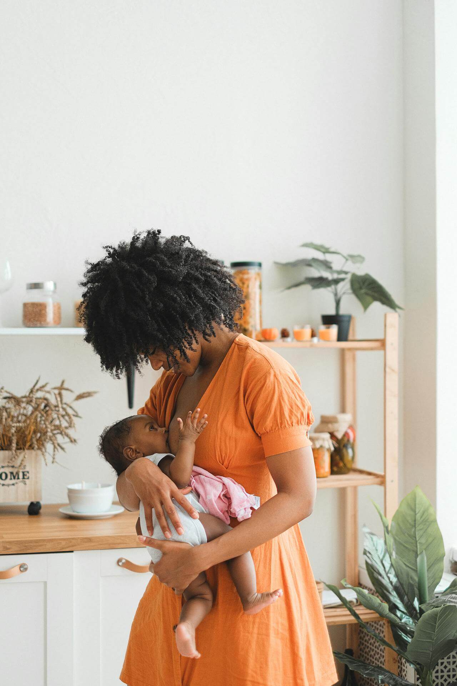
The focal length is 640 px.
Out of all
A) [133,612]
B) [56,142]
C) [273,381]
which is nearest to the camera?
[273,381]

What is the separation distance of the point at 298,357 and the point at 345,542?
0.80 meters

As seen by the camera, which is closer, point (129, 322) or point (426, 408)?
point (129, 322)

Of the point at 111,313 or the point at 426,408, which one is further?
the point at 426,408

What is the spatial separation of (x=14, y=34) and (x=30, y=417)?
4.72 feet

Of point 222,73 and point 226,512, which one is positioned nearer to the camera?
point 226,512

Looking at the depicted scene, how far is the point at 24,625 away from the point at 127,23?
2.19 meters

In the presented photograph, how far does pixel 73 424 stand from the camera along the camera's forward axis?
2217 millimetres

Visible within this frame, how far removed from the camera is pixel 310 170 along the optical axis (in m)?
2.71

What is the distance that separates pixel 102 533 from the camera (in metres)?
2.03

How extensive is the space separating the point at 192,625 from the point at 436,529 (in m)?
1.19

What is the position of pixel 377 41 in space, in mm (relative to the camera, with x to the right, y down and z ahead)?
(640, -1292, 2764)

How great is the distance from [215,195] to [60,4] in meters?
0.93

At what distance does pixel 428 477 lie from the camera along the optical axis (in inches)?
102

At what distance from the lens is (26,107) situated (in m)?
2.44

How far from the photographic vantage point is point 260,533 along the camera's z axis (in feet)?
3.76

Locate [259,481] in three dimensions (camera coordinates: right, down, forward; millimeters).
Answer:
(60, 274, 1275)

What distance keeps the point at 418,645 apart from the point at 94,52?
2360 mm

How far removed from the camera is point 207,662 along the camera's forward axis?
3.97ft

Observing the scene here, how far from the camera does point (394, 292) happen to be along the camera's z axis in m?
2.79

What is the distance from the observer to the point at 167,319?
4.00ft

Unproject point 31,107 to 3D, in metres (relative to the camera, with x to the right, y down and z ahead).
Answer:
(-0.75, -0.89, 2.44)

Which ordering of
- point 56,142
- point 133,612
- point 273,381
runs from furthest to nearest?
1. point 56,142
2. point 133,612
3. point 273,381
